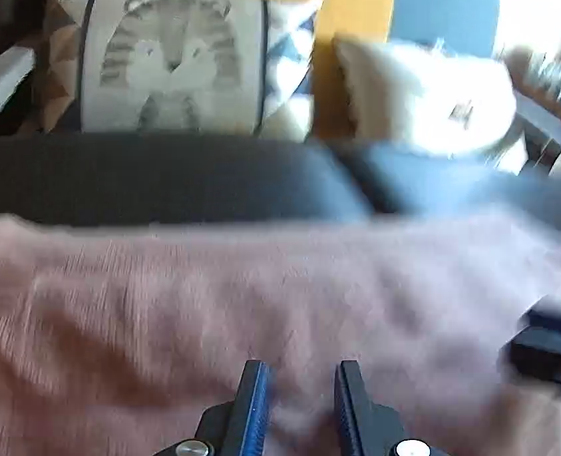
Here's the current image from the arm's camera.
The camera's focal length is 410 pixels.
Find the real distance, not the image one, between the point at [134, 437] and the point at [90, 331].
(1) 0.155 m
(2) 0.100 m
(3) 0.064 m
(4) 0.041 m
Answer: 4
Depth to the point at [451, 179], please.
(1) 0.255 m
(2) 0.382 m
Answer: 2
Camera-to-point at [134, 437] range?
(1) 0.103 m
(2) 0.190 m
Answer: 1
Not the pixel distance, the real one: how far is the point at [459, 210] from the point at [304, 318]?
(1) 0.115 m
(2) 0.053 m
(3) 0.249 m
Answer: 3
Find the real distance, not the image one, between the point at [451, 179] and the point at [8, 391].
(1) 0.682 m
(2) 0.394 m
(3) 2.040 m
(4) 1.179 m
Answer: 2
From where the camera stands, is the point at [410, 197] or the point at [8, 391] closer?
(1) the point at [8, 391]
(2) the point at [410, 197]
Answer: 1
Could you check if the point at [304, 318] is closer to the camera than 0.2 m?
(1) Yes
(2) No
Answer: 1
How far is the point at [90, 331] from where the picture was taken?
(1) 0.127 m
(2) 0.066 m
Answer: 1
